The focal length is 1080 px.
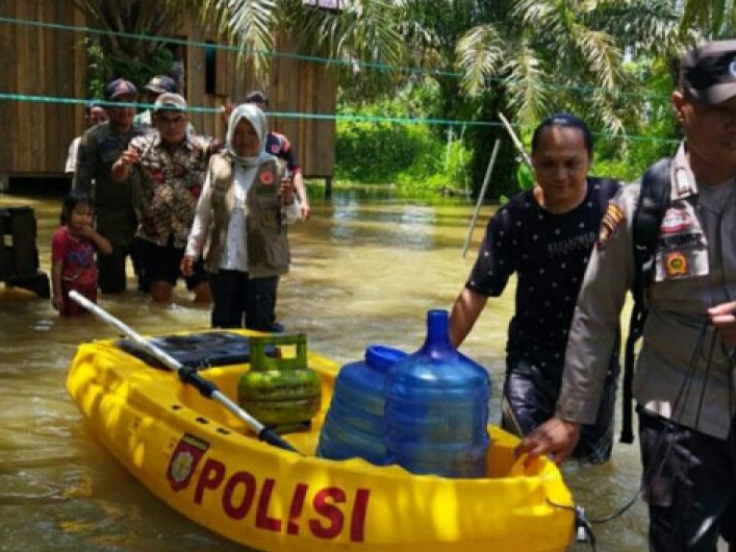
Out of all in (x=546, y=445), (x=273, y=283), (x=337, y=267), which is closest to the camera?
(x=546, y=445)

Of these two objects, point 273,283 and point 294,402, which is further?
point 273,283

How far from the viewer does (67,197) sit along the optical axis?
8628mm

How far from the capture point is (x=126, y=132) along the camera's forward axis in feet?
30.4

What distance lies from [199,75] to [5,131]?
10.7ft

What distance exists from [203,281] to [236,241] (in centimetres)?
291

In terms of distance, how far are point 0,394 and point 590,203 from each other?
3721 mm

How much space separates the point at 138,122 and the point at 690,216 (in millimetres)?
10426

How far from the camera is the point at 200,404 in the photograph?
16.4ft

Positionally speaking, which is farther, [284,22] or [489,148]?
[489,148]

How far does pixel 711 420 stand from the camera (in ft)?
10.8

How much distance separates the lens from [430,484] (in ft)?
11.8

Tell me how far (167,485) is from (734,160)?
2.55m

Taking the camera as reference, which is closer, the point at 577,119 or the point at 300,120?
the point at 577,119

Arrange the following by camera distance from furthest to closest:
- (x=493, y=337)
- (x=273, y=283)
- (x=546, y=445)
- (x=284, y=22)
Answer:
1. (x=284, y=22)
2. (x=493, y=337)
3. (x=273, y=283)
4. (x=546, y=445)

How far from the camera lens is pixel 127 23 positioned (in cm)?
1599

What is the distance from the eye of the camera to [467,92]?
1977 cm

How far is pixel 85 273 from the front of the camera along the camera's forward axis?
27.5 ft

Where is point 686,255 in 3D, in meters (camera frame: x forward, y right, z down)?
(3.20, 0.94, -0.06)

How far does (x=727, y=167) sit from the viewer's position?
10.5 ft

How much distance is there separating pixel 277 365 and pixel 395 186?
2434 cm

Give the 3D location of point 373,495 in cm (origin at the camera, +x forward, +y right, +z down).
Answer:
(366, 2, 75)

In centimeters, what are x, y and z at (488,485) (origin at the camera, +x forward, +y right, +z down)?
(355, 40, 70)
